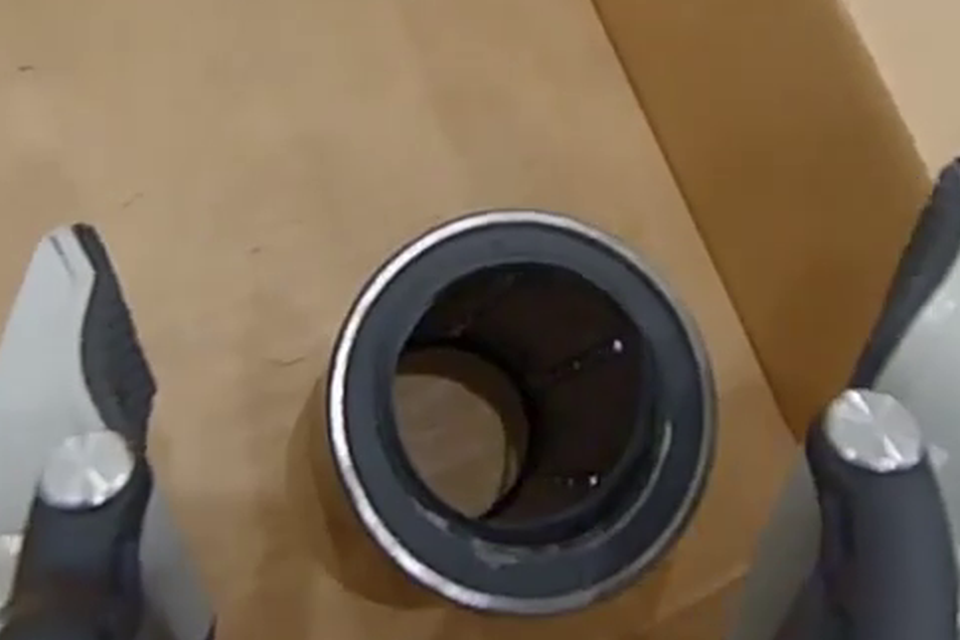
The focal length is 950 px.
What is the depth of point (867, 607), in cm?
7.3
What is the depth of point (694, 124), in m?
0.200
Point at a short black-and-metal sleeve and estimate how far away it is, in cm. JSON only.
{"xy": [521, 567], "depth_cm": 11.7}
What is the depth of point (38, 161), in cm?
18.2
